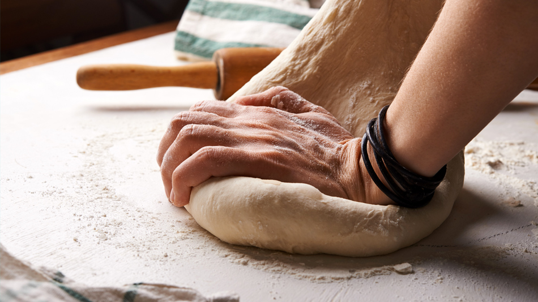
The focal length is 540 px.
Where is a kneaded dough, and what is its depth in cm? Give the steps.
Location: (314, 216)
Edges: (189, 212), (443, 219)
Apparent size = sqrt((443 - 189)^2 + (219 - 212)^2) = 254 px
Actual size ≈ 19.4 cm
Distance = focal length * actual size / apparent size = 540 * 19.4 / 254 = 41.2 cm
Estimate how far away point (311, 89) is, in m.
0.569
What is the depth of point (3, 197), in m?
0.480
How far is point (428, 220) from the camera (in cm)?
44.1
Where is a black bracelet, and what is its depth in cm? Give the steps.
Location: (395, 171)
Edges: (366, 126), (425, 205)
Apparent size = sqrt((425 - 366)^2 + (205 - 126)^2) = 99 px
Actual size ≈ 7.7 cm
Distance = focal length * actual size / apparent size = 540 * 7.7 / 99 = 42.0 cm
